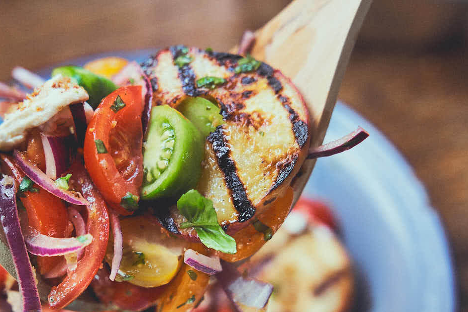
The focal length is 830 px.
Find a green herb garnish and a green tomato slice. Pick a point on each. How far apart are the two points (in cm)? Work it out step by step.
Green herb garnish: at (204, 222), depth ≈ 27.6 cm
Green tomato slice: at (171, 154), depth ≈ 27.6 cm
Offset across the image ≈ 2.5 cm
Depth offset = 27.6 − 27.6 = 0.0 cm
Straight-line distance = √(offset across the image² + depth offset²) = √(2.5² + 0.0²) = 2.5 cm
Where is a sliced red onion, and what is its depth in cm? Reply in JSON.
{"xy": [16, 245], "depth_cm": 27.6}
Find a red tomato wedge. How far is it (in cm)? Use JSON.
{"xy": [91, 249], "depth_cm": 27.8}
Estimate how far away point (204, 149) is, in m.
0.29
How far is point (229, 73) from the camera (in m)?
0.30
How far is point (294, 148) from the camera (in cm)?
28.3
